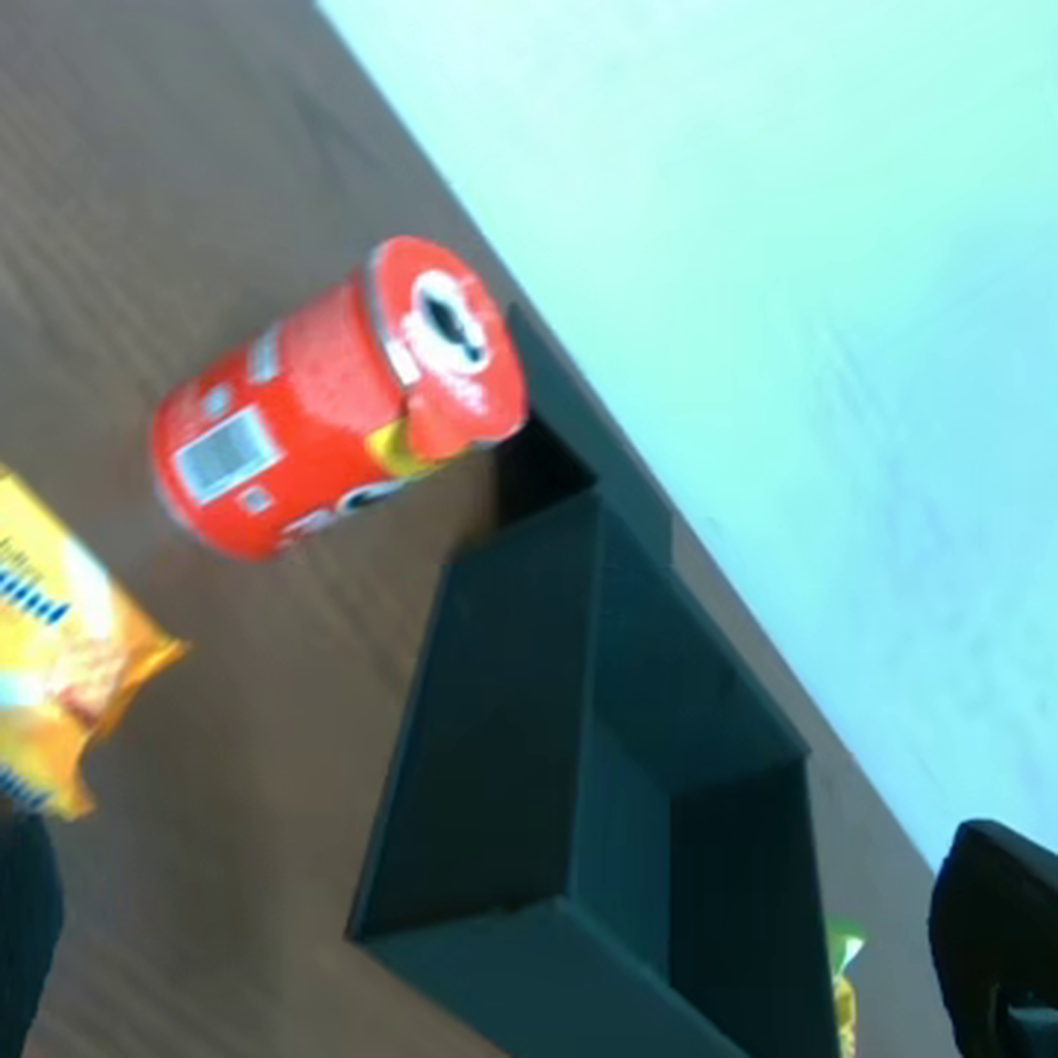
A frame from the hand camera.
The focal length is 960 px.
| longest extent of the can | 12.0 centimetres |
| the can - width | 6.0 centimetres |
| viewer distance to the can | 26.2 centimetres |
